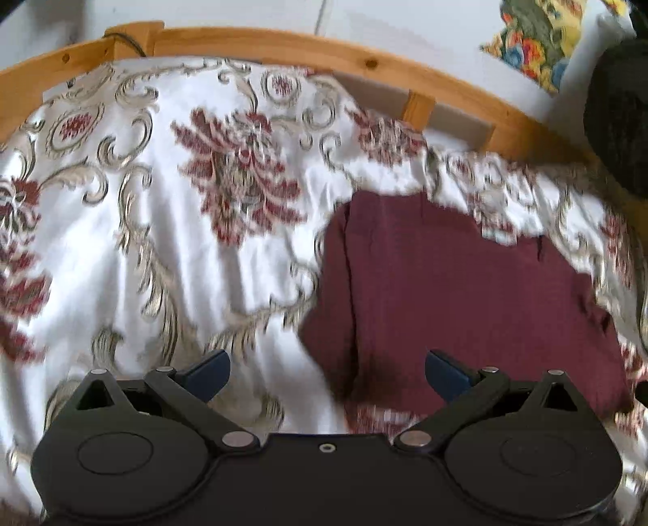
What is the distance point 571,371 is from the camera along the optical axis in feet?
0.849

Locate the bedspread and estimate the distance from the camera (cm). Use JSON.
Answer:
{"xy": [170, 259], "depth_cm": 20.7}

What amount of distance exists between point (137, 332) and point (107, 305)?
0.029 metres

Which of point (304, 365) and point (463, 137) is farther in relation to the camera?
point (463, 137)

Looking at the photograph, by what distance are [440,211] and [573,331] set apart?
250mm

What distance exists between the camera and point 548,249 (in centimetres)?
36.2

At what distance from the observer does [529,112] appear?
0.491m

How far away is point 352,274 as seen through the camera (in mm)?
284

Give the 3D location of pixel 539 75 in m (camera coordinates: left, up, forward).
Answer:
(-0.466, 0.451, 0.426)

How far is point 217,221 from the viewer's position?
24.7 cm

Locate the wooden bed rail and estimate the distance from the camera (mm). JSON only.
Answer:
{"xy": [284, 45], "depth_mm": 376}

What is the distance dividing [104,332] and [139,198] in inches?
4.37

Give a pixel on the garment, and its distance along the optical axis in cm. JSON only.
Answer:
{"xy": [458, 291], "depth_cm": 30.1}

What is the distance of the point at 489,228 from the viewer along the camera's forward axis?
36.4 centimetres

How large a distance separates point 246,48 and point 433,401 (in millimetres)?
540

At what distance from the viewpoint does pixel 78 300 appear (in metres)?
0.150

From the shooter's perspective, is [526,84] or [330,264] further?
[526,84]

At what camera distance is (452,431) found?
61 mm

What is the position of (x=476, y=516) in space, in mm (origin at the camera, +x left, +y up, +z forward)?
(-25, -40, 35)

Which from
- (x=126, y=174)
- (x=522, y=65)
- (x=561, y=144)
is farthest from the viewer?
(x=561, y=144)
